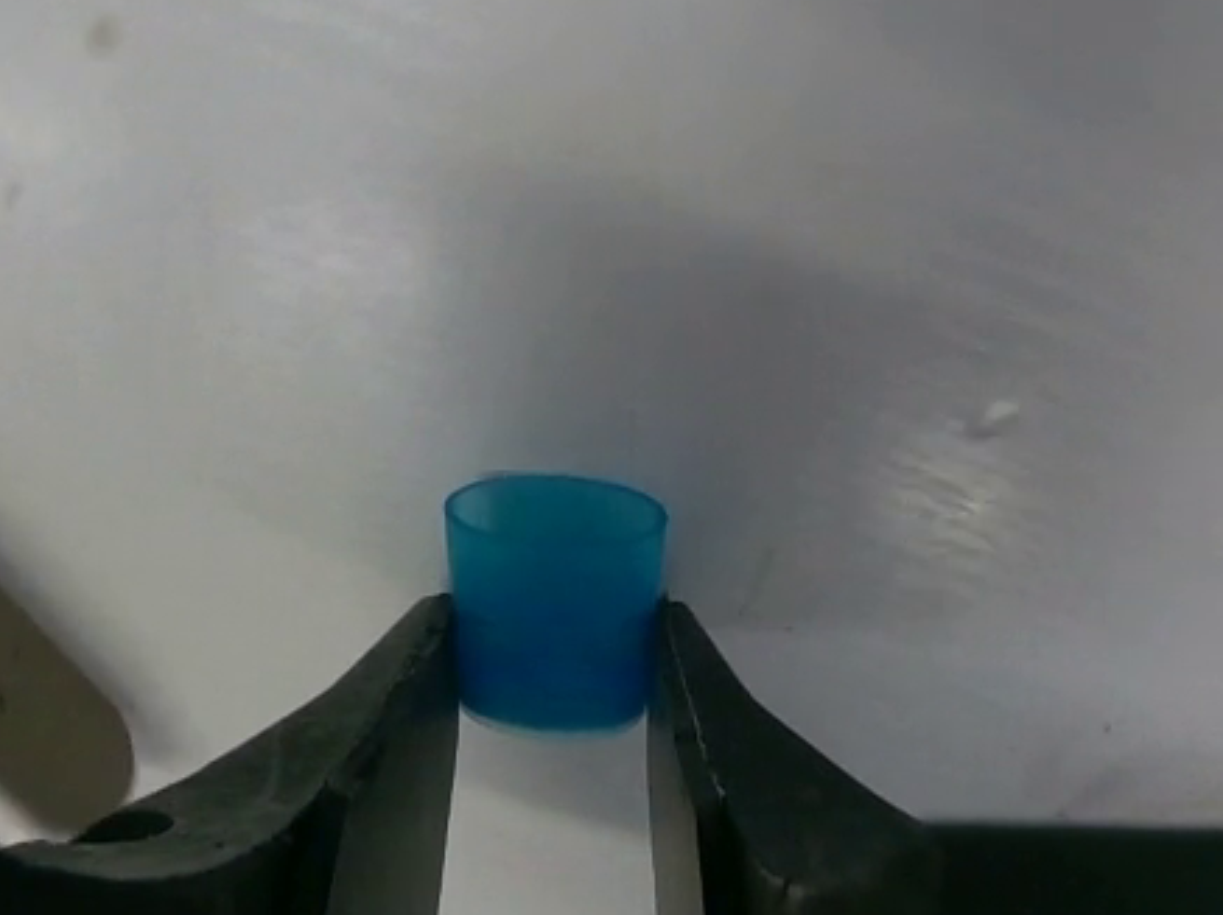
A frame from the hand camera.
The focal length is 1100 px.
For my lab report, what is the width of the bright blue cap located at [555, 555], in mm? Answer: 26 millimetres wide.
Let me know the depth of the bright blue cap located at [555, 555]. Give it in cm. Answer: About 13.2 centimetres from the camera.
